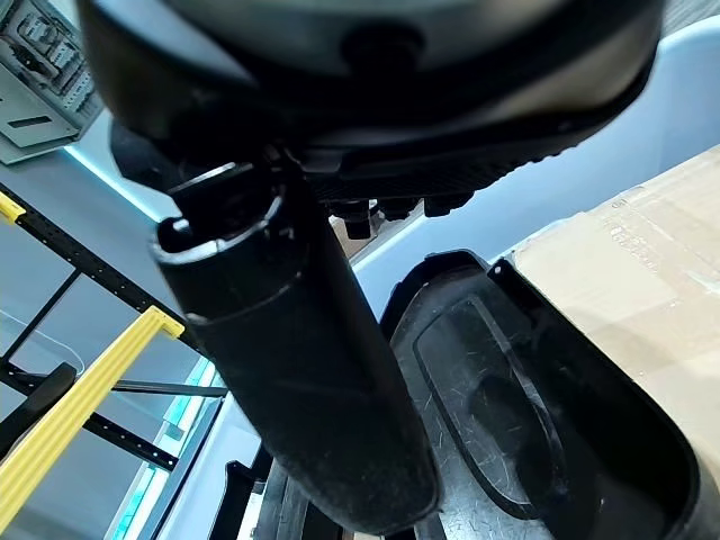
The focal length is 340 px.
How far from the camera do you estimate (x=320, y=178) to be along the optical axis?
6.9cm

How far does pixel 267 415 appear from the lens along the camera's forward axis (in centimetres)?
7.3

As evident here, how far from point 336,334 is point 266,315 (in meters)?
0.015

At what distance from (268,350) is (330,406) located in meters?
0.019

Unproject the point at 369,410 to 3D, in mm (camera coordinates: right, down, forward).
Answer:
(2, 28, 75)

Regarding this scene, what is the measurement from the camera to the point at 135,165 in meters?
0.061

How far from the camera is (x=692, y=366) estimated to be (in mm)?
152

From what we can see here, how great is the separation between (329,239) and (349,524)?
71 mm

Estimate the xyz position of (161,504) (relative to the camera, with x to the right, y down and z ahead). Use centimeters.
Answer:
(-17.1, 19.2, 29.2)

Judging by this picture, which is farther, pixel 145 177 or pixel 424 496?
pixel 424 496

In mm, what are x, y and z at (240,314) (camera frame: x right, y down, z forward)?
(-23, 6, 64)

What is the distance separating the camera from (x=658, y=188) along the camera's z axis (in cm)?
22.9

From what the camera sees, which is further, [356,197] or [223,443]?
[223,443]

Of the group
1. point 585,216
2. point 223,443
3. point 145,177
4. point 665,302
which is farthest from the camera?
point 223,443

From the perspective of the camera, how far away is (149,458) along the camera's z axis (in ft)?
3.313

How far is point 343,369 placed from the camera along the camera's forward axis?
0.071 metres

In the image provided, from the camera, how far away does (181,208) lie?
60 millimetres

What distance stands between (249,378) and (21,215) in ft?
2.923

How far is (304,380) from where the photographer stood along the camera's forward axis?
71 millimetres

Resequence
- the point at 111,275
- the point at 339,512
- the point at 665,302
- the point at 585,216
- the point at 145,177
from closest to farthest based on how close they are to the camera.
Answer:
the point at 145,177 → the point at 339,512 → the point at 665,302 → the point at 585,216 → the point at 111,275

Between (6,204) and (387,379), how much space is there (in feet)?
3.014

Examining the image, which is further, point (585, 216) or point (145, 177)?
point (585, 216)

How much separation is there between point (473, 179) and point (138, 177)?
65mm
